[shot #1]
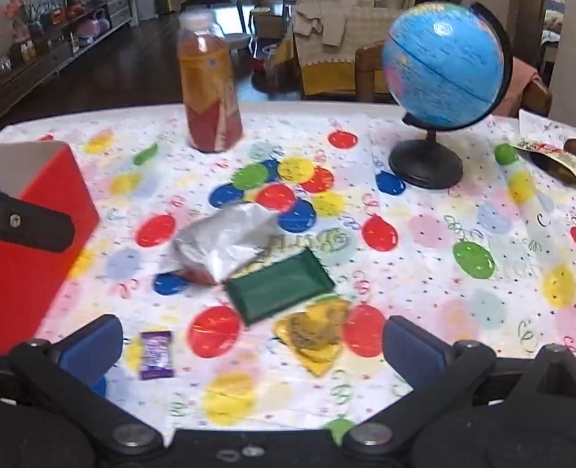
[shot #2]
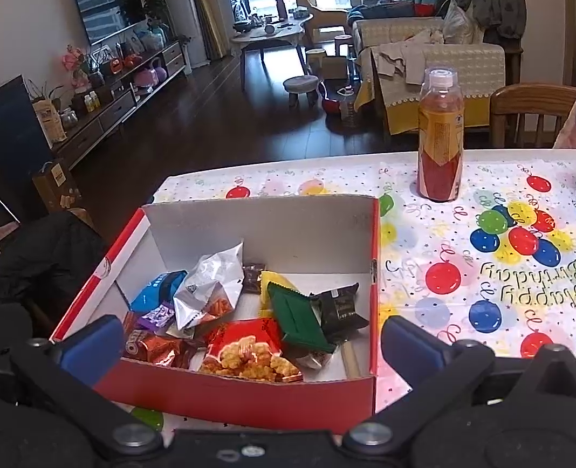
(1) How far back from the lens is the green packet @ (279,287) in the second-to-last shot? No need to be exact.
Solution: 34 cm.
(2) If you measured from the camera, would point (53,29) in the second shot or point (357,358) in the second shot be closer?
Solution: Point (357,358) in the second shot.
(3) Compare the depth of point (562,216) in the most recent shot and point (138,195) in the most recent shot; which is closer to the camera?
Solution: Point (562,216) in the most recent shot.
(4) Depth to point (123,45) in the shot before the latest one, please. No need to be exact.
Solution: 339 cm.
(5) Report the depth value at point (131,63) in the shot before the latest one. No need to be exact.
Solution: 292 cm.
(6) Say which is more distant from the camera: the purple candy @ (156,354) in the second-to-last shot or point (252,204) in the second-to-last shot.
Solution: Point (252,204) in the second-to-last shot.
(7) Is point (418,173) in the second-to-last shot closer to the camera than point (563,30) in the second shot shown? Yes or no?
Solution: Yes.
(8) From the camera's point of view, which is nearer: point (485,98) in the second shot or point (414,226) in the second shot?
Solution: Point (414,226) in the second shot.
